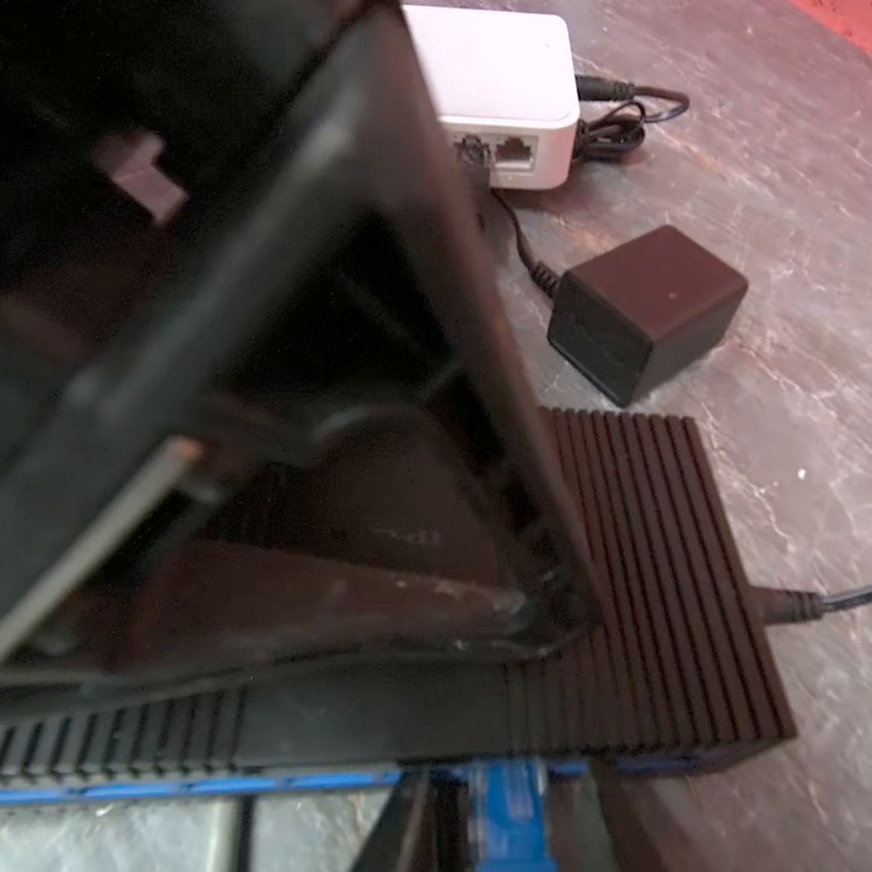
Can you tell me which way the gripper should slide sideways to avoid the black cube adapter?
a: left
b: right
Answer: a
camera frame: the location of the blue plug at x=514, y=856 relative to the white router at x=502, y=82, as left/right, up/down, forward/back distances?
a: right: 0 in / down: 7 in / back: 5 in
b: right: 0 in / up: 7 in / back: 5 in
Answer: a
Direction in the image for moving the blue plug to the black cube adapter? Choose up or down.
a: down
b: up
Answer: b
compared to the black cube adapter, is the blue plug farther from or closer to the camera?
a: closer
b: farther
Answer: a
